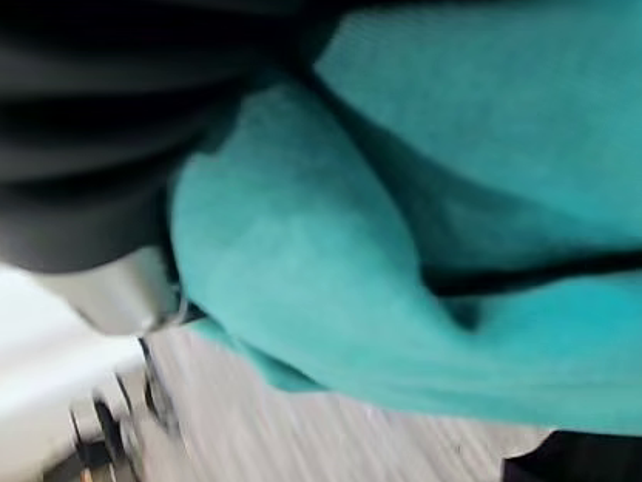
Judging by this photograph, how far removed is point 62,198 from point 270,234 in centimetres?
2.6

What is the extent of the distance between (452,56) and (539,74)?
1.0 centimetres

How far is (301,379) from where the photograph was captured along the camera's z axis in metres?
0.088

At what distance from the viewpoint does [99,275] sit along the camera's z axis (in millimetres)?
72

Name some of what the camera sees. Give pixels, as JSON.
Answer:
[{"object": "teal cloth", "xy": [542, 229]}]

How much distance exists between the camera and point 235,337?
8.4 centimetres

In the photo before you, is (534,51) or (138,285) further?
(138,285)

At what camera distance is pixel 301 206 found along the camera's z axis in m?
0.061

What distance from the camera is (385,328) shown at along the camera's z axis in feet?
0.217

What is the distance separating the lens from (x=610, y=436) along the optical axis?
135mm

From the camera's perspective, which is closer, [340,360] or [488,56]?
[488,56]

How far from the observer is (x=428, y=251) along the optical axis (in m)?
0.070

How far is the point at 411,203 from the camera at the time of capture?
0.217 feet

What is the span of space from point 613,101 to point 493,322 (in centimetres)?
3.1

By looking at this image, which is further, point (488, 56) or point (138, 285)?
point (138, 285)

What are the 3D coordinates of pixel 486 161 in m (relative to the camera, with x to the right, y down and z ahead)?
(0.022, -0.010, 0.060)

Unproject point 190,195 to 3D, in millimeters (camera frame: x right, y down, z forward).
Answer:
(-18, -6, 66)
